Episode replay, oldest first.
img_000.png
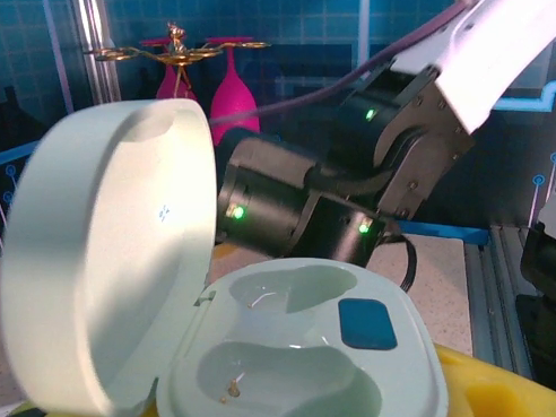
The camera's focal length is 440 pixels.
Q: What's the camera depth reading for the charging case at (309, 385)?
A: around 61 millimeters
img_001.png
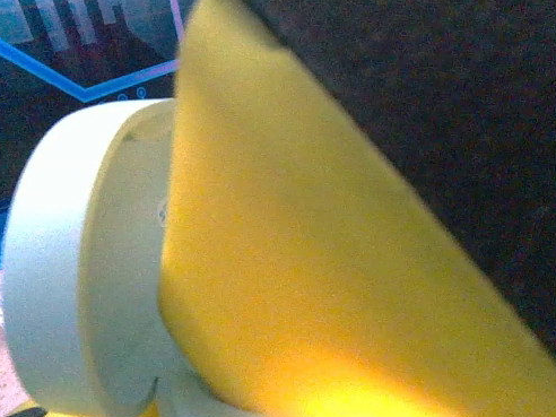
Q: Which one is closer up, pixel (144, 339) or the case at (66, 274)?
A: the case at (66, 274)
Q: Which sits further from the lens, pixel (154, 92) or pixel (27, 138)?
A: pixel (154, 92)
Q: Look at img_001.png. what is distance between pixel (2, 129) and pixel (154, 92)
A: around 240 millimeters
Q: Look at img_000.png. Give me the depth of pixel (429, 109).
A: around 254 millimeters
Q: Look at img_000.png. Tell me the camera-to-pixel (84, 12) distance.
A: around 803 millimeters
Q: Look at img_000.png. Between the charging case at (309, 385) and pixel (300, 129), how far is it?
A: around 744 millimeters
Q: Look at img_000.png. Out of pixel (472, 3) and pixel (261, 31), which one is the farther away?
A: pixel (261, 31)
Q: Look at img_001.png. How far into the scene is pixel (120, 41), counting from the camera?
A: around 649 millimeters
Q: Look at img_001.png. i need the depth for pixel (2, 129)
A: around 536 millimeters
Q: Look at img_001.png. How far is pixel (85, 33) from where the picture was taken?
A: around 603 millimeters
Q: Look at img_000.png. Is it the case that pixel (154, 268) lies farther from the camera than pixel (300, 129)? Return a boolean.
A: false
